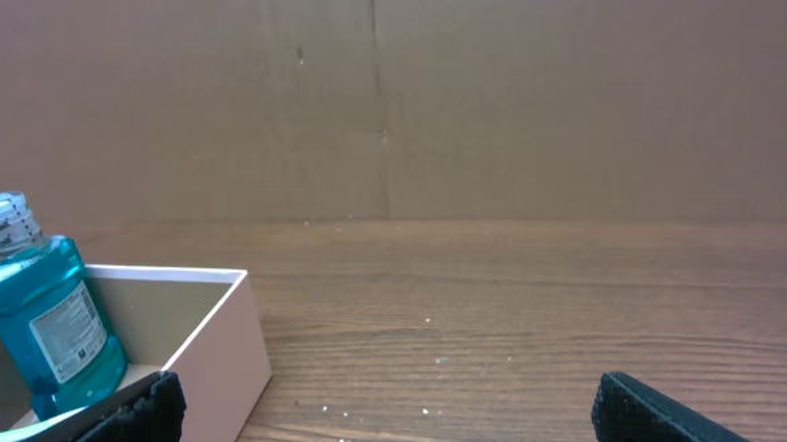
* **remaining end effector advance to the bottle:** 17.1cm
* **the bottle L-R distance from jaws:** left 23.6cm
